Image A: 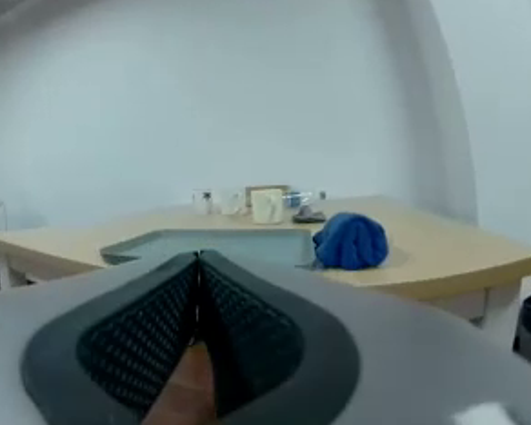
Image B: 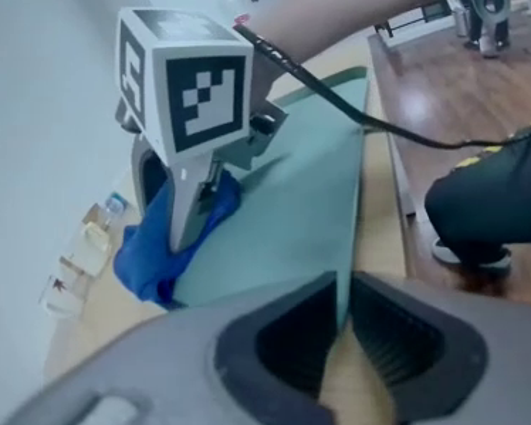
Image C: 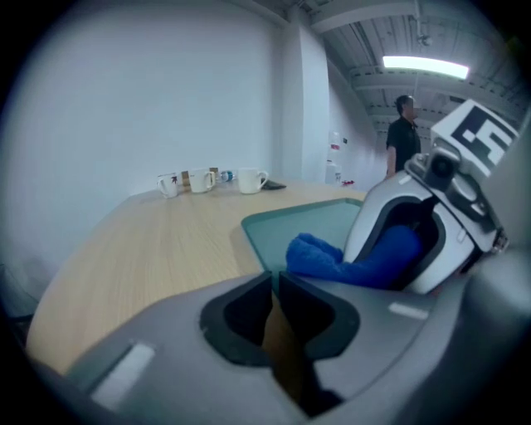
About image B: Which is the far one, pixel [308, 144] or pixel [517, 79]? In terms of distance to the camera, between pixel [308, 144] and pixel [517, 79] the larger belongs to pixel [517, 79].
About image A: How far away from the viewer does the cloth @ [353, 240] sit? Measured from the camera, the cloth @ [353, 240] is 0.36 m away.
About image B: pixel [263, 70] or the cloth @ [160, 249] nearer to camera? Pixel [263, 70] and the cloth @ [160, 249] differ in depth, and the closer of them is pixel [263, 70].
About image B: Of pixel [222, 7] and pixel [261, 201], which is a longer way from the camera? Given pixel [222, 7] and pixel [261, 201], the farther one from the lens is pixel [222, 7].
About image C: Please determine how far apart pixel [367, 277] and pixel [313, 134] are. The direct distance between pixel [367, 277] and pixel [313, 134] works out to 1.32 m.
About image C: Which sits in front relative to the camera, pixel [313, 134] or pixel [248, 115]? When pixel [313, 134] and pixel [248, 115] are compared by distance to the camera, the closer is pixel [248, 115].
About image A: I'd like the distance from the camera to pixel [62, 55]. By my estimate, pixel [62, 55] is 1.50 m from the camera.
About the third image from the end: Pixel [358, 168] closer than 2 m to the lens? yes
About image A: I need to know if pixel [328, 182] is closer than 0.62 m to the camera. no
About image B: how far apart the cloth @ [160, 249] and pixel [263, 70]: The straight-line distance between the cloth @ [160, 249] and pixel [263, 70] is 0.18 m.
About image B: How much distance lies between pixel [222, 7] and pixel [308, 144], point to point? The 3D distance between pixel [222, 7] and pixel [308, 144] comes to 1.69 m.
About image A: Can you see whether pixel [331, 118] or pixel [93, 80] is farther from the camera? Given pixel [331, 118] and pixel [93, 80], the farther one from the lens is pixel [93, 80].
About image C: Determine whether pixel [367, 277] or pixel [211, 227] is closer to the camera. From the camera's viewpoint, the closer of pixel [367, 277] and pixel [211, 227] is pixel [367, 277].
